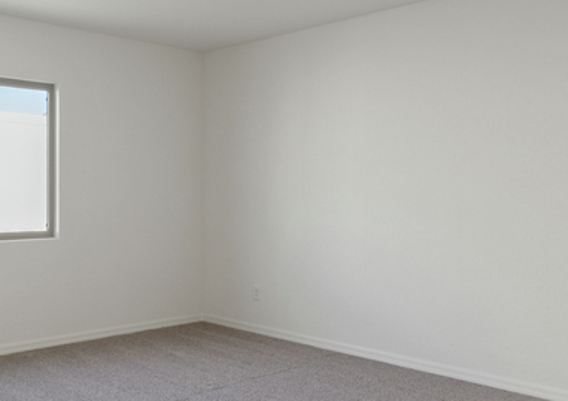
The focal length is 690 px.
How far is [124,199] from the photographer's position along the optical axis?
5.68 m

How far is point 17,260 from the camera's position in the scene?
497cm

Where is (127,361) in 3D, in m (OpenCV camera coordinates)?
(-1.12, 1.14, 4.79)

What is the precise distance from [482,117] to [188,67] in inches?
110

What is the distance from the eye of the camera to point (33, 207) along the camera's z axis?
519 centimetres

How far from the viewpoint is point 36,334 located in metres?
5.08

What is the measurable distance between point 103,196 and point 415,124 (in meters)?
2.53

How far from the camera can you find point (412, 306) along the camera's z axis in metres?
4.88

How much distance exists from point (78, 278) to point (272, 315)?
5.38 ft

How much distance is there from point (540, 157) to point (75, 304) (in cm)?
353

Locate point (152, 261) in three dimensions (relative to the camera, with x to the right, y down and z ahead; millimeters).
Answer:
(-1163, 534, 5907)

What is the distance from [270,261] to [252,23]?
6.41 ft

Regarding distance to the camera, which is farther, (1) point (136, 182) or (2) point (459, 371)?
(1) point (136, 182)

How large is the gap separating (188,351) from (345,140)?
78.1 inches

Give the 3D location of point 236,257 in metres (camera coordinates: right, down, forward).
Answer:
(-0.44, 0.50, 6.07)

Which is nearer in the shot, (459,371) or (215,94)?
(459,371)

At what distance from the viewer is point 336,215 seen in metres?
5.32

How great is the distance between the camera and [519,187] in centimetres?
437

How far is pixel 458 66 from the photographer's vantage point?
4.64 m

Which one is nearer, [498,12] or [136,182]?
[498,12]

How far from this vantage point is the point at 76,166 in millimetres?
5338
